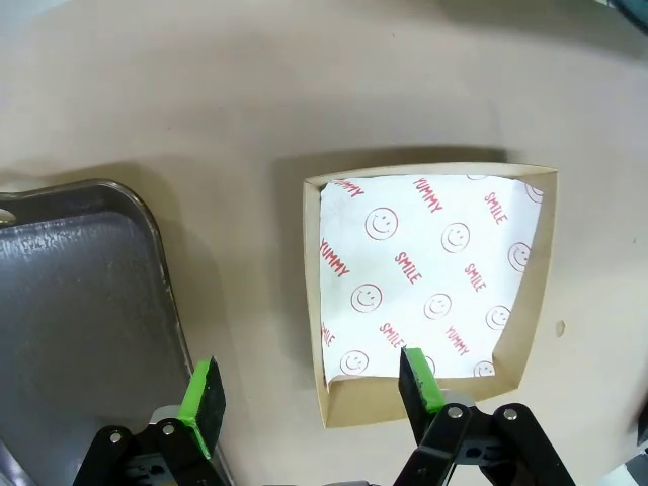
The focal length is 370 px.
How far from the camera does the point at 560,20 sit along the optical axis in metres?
0.163

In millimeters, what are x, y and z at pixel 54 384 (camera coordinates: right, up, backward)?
(-189, -96, -204)

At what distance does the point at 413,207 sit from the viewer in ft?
0.617

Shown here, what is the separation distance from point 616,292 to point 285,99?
0.296 m

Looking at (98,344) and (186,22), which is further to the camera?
(98,344)

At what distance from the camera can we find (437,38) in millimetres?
164

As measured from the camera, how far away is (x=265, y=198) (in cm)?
18.3

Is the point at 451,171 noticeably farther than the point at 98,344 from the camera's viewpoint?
No

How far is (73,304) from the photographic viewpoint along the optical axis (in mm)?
186

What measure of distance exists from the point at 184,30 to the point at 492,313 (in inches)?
9.43

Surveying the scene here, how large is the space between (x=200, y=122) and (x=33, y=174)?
4.18 inches

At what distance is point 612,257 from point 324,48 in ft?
0.847

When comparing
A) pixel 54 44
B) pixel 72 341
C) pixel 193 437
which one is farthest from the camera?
pixel 72 341

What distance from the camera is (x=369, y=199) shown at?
185mm

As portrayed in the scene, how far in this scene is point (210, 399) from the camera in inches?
4.45

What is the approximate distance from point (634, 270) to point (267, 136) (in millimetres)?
311

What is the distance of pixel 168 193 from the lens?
0.177 m

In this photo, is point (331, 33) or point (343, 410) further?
point (343, 410)

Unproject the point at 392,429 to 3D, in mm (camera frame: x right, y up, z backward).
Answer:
(56, -134, -248)

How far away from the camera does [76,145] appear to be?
161 millimetres

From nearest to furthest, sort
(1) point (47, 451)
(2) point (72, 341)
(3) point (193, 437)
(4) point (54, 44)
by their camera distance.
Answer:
(3) point (193, 437) → (4) point (54, 44) → (2) point (72, 341) → (1) point (47, 451)

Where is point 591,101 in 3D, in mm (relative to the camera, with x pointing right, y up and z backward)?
(183, 99, -182)
